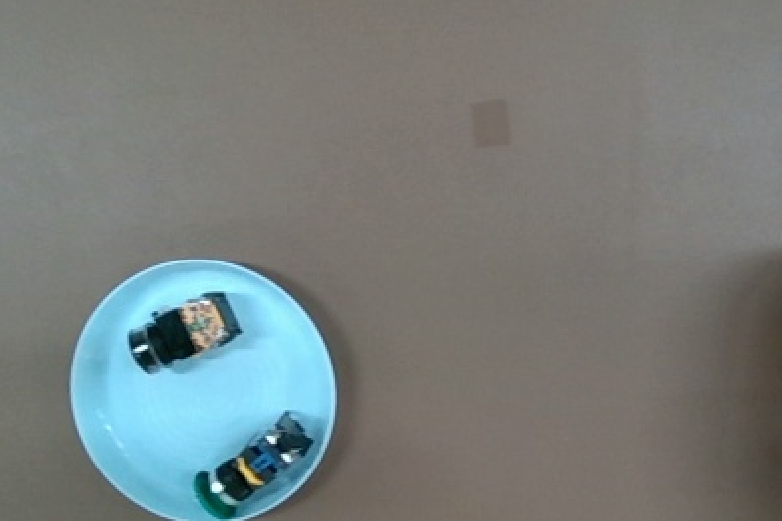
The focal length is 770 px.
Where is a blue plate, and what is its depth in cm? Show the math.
Position in the image: (159, 428)
Endpoints: (72, 392), (335, 392)
Span in the image = 335 - 72 = 263 px
Physical span ~ 18.7 cm
Depth = focal length * physical span / span in the image = 770 * 18.7 / 263 = 54.7 cm
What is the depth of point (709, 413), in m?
0.521
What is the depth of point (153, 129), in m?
0.529
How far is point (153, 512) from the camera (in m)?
0.533
